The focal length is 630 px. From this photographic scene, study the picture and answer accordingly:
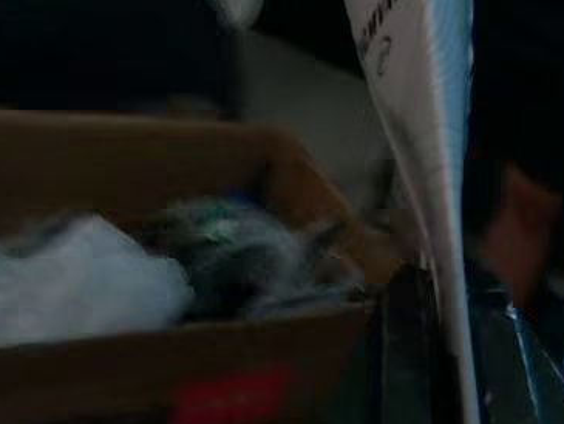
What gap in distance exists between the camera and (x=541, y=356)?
74 millimetres

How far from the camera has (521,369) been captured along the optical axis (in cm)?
7.2

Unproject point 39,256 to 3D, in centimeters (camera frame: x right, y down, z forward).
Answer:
(-15.7, 2.9, 44.5)

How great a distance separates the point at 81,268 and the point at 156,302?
2.06 inches

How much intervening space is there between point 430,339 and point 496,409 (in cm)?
1.3

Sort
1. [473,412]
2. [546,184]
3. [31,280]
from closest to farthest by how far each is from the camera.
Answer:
[473,412]
[31,280]
[546,184]

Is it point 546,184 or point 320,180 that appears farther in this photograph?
point 546,184

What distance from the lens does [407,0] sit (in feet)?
0.300

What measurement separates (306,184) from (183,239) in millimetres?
172

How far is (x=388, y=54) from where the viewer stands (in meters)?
0.097

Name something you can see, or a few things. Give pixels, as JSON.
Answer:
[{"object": "wrapper", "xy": [414, 45]}, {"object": "box", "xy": [102, 393]}]

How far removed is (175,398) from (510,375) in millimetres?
385

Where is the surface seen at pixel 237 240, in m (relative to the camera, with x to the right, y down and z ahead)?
(-0.033, 0.022, 0.502)

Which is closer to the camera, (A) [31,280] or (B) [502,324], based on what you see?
(B) [502,324]

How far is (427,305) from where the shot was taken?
84mm

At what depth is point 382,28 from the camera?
9.9cm

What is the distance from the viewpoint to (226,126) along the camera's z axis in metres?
0.654

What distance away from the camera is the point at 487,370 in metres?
0.073
